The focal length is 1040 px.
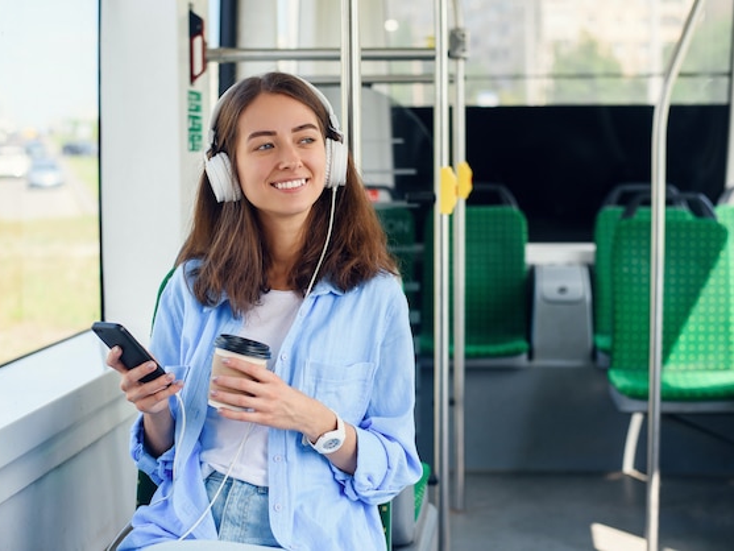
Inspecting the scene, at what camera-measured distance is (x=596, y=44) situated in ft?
20.5

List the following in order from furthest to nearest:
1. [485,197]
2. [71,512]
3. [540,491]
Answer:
1. [485,197]
2. [540,491]
3. [71,512]

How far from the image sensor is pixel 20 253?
234cm

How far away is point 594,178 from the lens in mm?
6214

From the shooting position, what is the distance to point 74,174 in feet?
8.12

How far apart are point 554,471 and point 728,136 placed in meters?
2.91

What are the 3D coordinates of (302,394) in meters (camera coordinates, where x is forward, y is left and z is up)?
(1.48, 0.09, -0.17)

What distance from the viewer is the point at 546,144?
20.0ft

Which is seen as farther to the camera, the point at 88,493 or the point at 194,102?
the point at 194,102

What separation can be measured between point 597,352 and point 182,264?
284 cm

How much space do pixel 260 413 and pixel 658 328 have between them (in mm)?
1869

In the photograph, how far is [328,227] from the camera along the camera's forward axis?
1719 mm

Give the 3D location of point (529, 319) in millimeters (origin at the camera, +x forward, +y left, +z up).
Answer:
(4480, -696, -190)

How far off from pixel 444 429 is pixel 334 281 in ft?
4.62

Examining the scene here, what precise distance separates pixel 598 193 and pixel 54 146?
4.39 metres

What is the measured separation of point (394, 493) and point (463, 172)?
1.66 m

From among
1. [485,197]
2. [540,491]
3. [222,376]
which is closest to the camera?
[222,376]

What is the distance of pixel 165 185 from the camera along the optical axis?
2.54 meters

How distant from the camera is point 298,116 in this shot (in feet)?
5.40

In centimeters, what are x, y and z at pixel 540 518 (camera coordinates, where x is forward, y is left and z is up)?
(381, -63, -89)

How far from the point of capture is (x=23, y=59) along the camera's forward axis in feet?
7.30

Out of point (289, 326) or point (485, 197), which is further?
point (485, 197)
